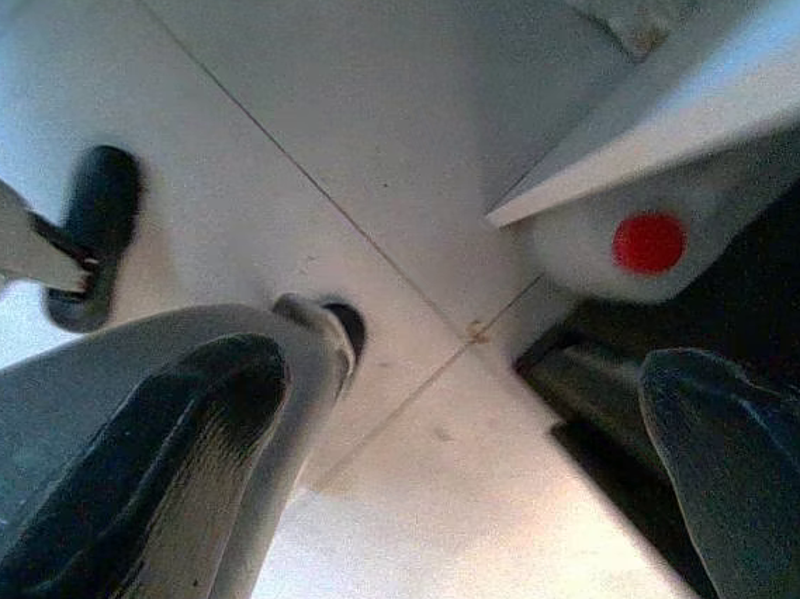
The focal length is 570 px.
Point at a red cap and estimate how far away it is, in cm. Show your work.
Pixel: (648, 239)
Endpoints: (612, 243), (686, 243)
Apparent size = 686 - 612 = 74 px
Actual size: about 4.8 cm
Distance from the camera = focal length * actual size / apparent size = 570 * 4.8 / 74 = 37.0 cm
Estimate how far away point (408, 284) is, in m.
0.61
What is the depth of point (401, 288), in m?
0.61
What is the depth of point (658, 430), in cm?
9.9
